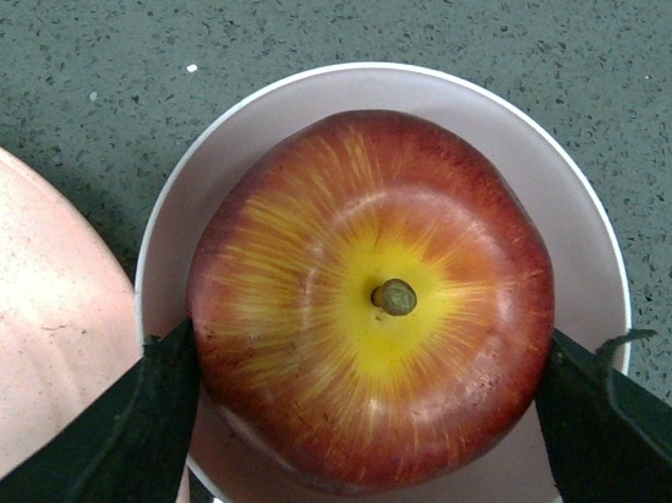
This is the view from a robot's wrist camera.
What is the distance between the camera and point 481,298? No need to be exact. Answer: 9 cm
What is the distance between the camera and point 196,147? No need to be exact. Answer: 11 cm
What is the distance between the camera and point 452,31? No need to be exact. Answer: 19 cm
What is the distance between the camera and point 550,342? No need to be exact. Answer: 9 cm
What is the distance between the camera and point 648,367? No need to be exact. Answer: 17 cm
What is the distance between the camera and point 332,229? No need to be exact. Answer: 9 cm
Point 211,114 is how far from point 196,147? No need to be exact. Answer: 6 cm
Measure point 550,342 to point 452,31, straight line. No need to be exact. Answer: 15 cm
